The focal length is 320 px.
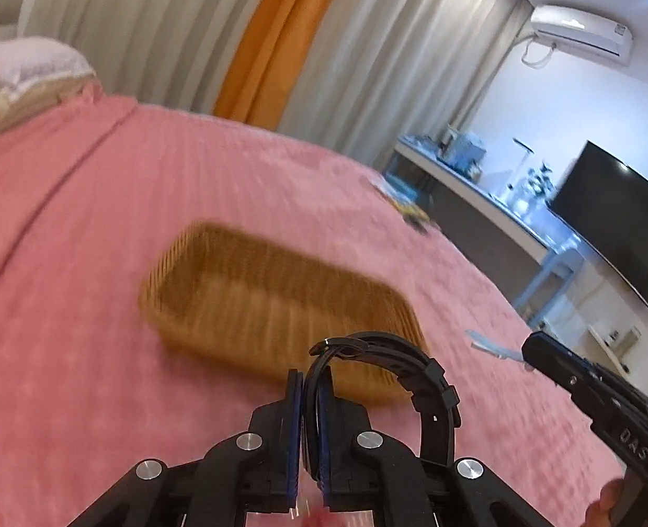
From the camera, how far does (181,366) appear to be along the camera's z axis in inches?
10.19

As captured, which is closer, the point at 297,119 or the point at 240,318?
the point at 240,318

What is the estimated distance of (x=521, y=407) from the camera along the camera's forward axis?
1.403 ft

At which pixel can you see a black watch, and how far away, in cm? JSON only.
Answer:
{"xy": [422, 387], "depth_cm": 12.9}

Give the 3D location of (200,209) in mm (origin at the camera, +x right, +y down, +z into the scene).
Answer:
(-206, -94, 510)

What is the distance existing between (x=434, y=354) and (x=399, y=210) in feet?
2.273

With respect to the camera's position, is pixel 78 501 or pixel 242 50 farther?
pixel 242 50

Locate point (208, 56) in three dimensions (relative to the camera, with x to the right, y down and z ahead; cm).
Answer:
(-62.6, -119.7, 146.9)

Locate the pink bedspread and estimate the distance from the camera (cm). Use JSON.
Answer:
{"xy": [50, 267], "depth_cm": 26.7}

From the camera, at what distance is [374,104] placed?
2.011 metres

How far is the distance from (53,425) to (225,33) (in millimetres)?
1959

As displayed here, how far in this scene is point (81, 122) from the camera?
634mm

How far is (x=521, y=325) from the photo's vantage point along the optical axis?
0.741 meters

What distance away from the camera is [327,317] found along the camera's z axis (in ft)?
1.333

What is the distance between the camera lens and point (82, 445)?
0.512 ft

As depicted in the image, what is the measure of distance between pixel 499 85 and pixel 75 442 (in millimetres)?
2936

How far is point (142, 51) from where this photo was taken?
4.272 ft

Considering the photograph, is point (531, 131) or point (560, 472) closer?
point (560, 472)

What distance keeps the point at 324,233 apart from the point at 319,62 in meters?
1.659
